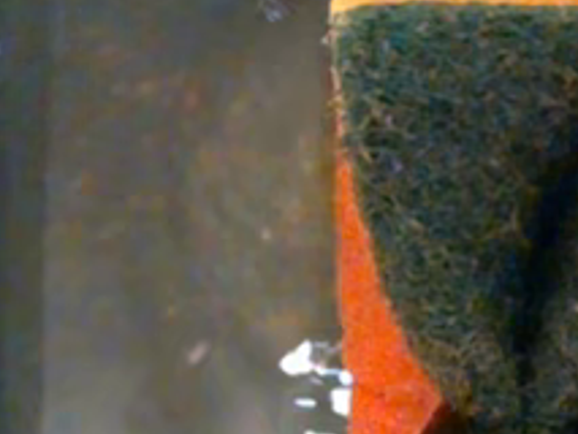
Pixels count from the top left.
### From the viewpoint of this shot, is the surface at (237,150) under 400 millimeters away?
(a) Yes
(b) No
a

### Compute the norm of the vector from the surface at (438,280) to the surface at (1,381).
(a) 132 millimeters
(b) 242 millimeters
a

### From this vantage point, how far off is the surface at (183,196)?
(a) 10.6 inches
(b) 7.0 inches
b

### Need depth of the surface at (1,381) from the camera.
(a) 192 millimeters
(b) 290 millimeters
a

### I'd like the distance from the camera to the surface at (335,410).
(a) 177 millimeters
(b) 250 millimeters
a

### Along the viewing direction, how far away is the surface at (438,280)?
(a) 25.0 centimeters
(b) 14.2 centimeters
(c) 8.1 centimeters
c

